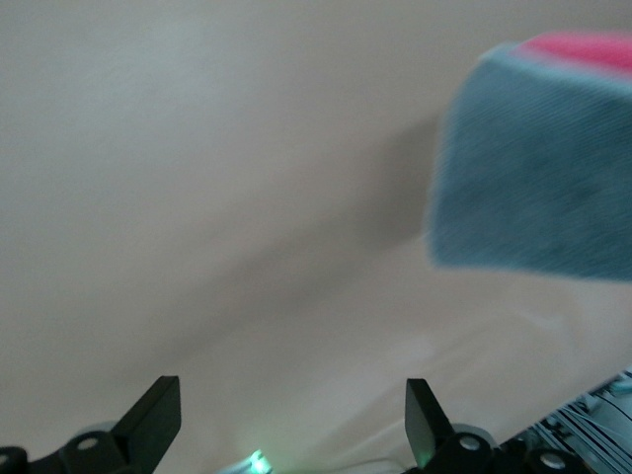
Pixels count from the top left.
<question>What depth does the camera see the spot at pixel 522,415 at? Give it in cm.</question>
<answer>75.5 centimetres</answer>
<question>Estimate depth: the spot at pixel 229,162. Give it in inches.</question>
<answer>18.9 inches</answer>
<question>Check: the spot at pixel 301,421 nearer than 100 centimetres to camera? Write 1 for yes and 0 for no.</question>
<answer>1</answer>
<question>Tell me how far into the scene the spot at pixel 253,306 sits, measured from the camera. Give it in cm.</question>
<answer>54.9 centimetres</answer>
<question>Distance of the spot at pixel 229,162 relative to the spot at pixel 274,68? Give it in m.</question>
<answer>0.125 metres</answer>
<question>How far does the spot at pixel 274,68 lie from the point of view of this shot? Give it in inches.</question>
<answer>18.1 inches</answer>
